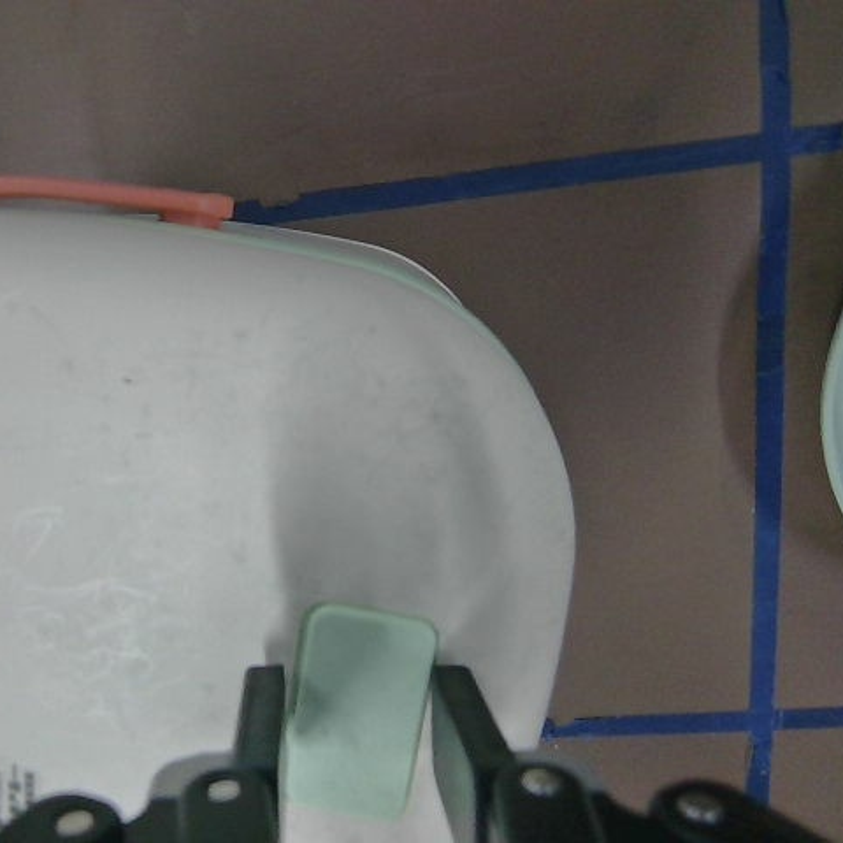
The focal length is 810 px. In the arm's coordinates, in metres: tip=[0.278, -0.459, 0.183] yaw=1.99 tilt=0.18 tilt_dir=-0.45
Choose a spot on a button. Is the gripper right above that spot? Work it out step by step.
Button: at (357, 682)
Spot straight below the gripper: (359, 719)
Offset right in the image ~ 0.000 m
Offset up in the image ~ 0.008 m
Image right, in the arm's axes = (cos(yaw), sin(yaw)) = (cos(1.99), sin(1.99)) = (-0.407, 0.913)
Image up, in the arm's axes = (-sin(yaw), cos(yaw)) = (-0.913, -0.407)
Move = offset right * image right + offset up * image up = 0.000 * (-0.407, 0.913) + 0.008 * (-0.913, -0.407) = (-0.007, -0.003) m
Goal = tip + move = (0.278, -0.459) + (-0.007, -0.003) = (0.271, -0.462) m
Length of the move = sqrt((-0.007)**2 + (-0.003)**2) = 0.008 m
Lined up (within 0.02 m)? 0.008 < 0.02, so yes
